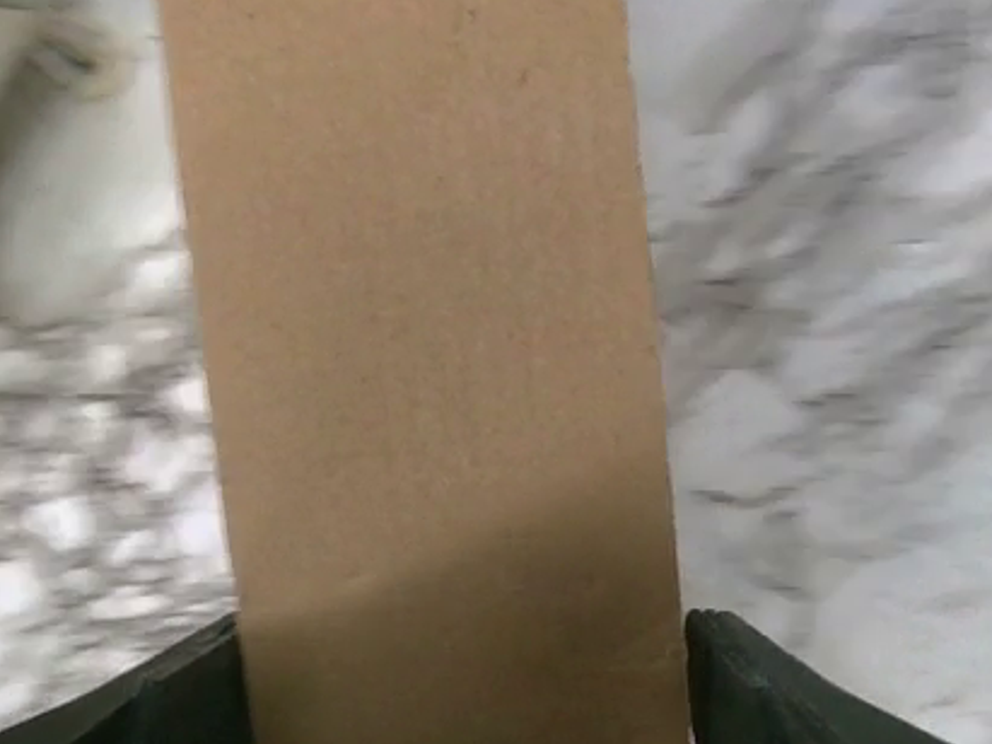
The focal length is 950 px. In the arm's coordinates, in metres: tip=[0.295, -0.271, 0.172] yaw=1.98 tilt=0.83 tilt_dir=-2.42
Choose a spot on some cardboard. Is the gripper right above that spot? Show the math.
Cardboard: pixel (406, 112)
Going straight down, the gripper lands at: (474, 630)
Gap right in the image ~ 0.000 m
Gap up in the image ~ 0.073 m
Image right, in the arm's axes = (cos(yaw), sin(yaw)) = (cos(1.98), sin(1.98)) = (-0.398, 0.917)
Image up, in the arm's axes = (-sin(yaw), cos(yaw)) = (-0.917, -0.398)
Move = gap right * image right + gap up * image up = 0.000 * (-0.398, 0.917) + 0.073 * (-0.917, -0.398) = (-0.067, -0.029) m
Goal = tip + move = (0.295, -0.271) + (-0.067, -0.029) = (0.228, -0.300) m
Length of the move = sqrt((-0.067)**2 + (-0.029)**2) = 0.073 m
Lined up (within 0.02 m)? 0.073 >= 0.02, so no
